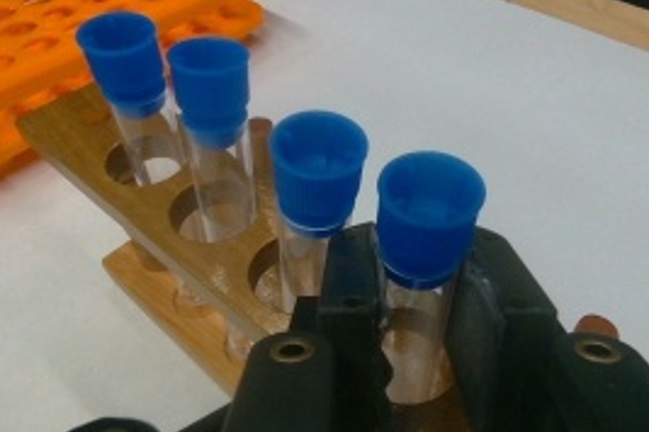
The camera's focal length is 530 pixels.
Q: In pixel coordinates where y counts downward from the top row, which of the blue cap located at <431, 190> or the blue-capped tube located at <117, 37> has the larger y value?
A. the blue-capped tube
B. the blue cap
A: B. the blue cap
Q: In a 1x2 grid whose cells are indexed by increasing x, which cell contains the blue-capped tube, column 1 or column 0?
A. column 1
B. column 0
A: B. column 0
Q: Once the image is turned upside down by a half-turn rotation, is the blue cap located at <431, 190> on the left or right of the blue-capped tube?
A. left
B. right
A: A. left
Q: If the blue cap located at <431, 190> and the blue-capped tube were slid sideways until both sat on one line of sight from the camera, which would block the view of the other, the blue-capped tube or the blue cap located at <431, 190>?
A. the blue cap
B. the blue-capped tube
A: A. the blue cap
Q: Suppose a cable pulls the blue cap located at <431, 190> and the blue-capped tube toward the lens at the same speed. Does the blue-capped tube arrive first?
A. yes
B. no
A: B. no
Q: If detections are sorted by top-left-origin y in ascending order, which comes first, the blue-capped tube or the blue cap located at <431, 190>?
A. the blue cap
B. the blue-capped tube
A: B. the blue-capped tube
